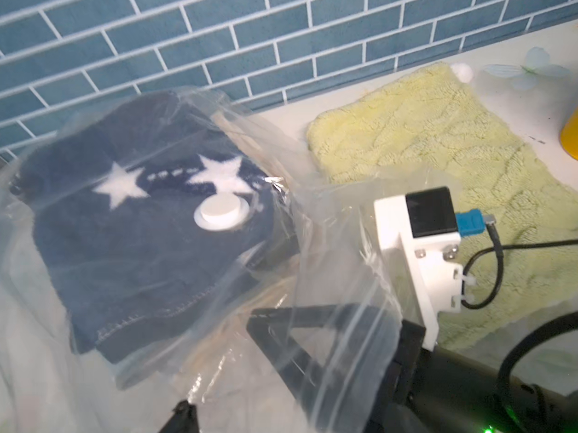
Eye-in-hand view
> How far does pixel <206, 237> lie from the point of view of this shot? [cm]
The camera is 29.8 cm from pixel <206, 237>.
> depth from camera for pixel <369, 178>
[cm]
Close to 40.6 cm.
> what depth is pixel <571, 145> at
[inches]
Estimated at 15.7 in.
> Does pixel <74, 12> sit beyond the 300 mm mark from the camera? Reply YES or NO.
YES
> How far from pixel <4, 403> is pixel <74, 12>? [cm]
48.4 cm
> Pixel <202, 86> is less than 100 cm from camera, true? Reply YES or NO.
YES
